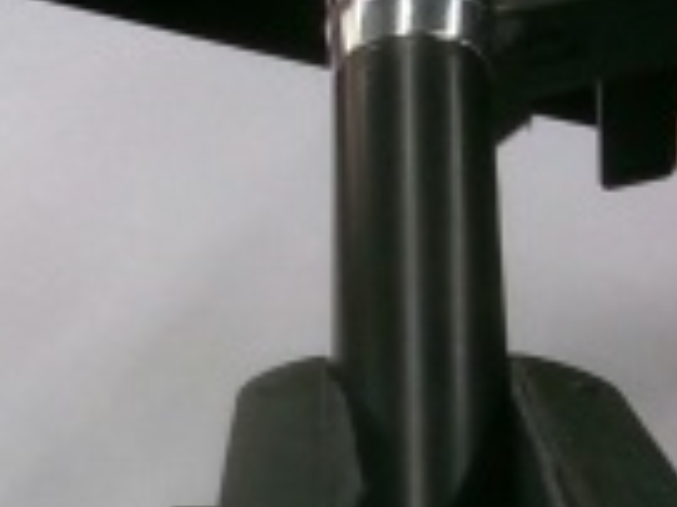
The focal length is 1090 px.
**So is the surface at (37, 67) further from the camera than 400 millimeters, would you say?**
yes

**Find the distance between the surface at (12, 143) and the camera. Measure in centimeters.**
46.0 centimeters.

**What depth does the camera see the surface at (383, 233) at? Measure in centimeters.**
The depth is 9.1 centimeters.

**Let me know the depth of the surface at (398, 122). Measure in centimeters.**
About 9.4 centimeters.

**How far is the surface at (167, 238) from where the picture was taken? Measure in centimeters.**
About 40.4 centimeters.

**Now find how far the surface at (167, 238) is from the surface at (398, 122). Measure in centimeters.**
That's roughly 31.7 centimeters.

